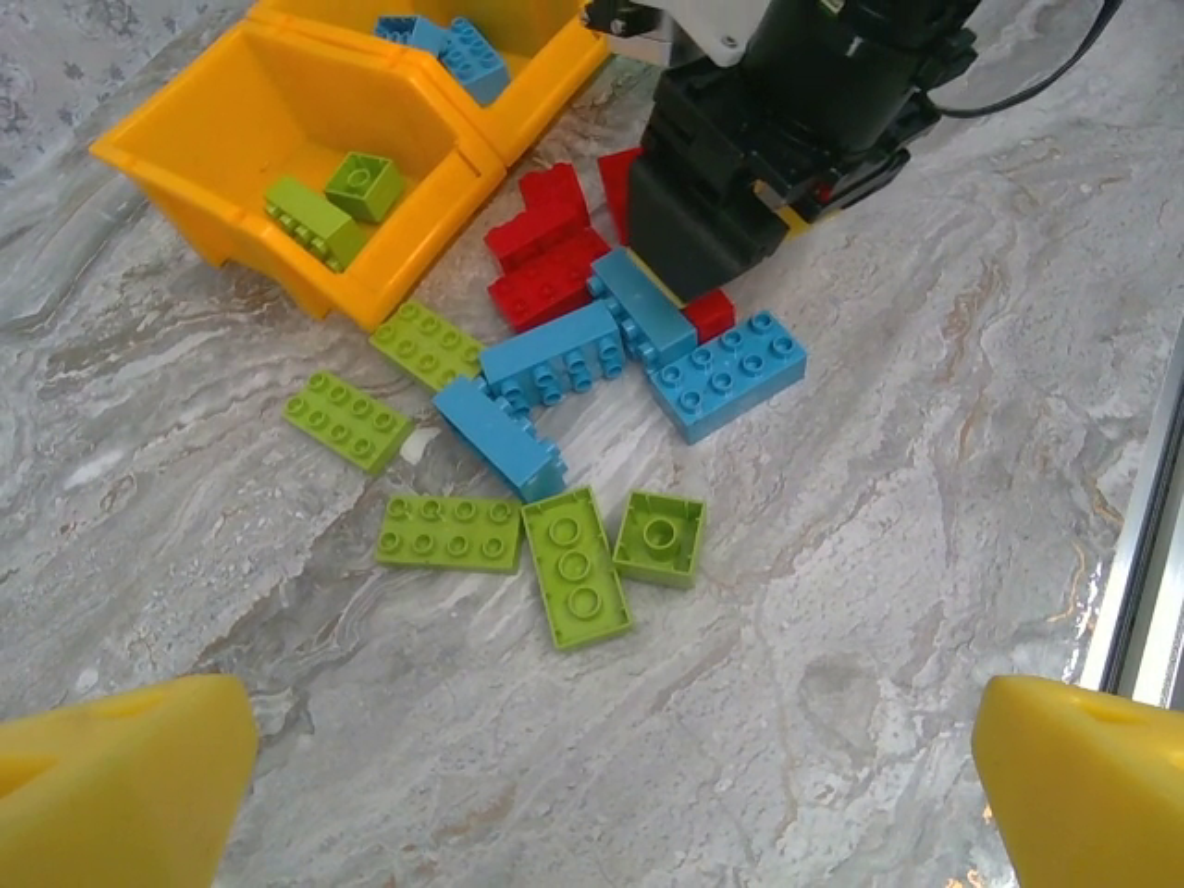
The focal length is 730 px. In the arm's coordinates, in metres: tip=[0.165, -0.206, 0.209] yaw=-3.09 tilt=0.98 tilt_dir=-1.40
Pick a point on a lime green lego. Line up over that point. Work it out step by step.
Lime green lego: pixel (430, 531)
Spot straight below the gripper: (707, 808)
Offset right in the picture ~ -0.112 m
Offset up in the picture ~ 0.110 m
Picture right, in the arm's axes = (cos(yaw), sin(yaw)) = (cos(-3.09), sin(-3.09)) = (-0.999, -0.052)
Picture up, in the arm's axes = (-sin(yaw), cos(yaw)) = (0.052, -0.999)
Move = offset right * picture right + offset up * picture up = -0.112 * (-0.999, -0.052) + 0.110 * (0.052, -0.999) = (0.118, -0.104) m
Goal = tip + move = (0.165, -0.206) + (0.118, -0.104) = (0.283, -0.310) m
Distance to move = sqrt(0.118**2 + (-0.104)**2) = 0.157 m
Lined up before moving (within 0.02 m)? 0.157 >= 0.02, so no
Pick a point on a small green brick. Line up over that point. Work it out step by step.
Small green brick: pixel (437, 352)
Spot straight below the gripper: (707, 808)
Offset right in the picture ~ -0.115 m
Offset up in the picture ~ 0.199 m
Picture right, in the arm's axes = (cos(yaw), sin(yaw)) = (cos(-3.09), sin(-3.09)) = (-0.999, -0.052)
Picture up, in the arm's axes = (-sin(yaw), cos(yaw)) = (0.052, -0.999)
Move = offset right * picture right + offset up * picture up = -0.115 * (-0.999, -0.052) + 0.199 * (0.052, -0.999) = (0.125, -0.193) m
Goal = tip + move = (0.165, -0.206) + (0.125, -0.193) = (0.290, -0.399) m
Distance to move = sqrt(0.125**2 + (-0.193)**2) = 0.230 m
Lined up before moving (within 0.02 m)? 0.230 >= 0.02, so no
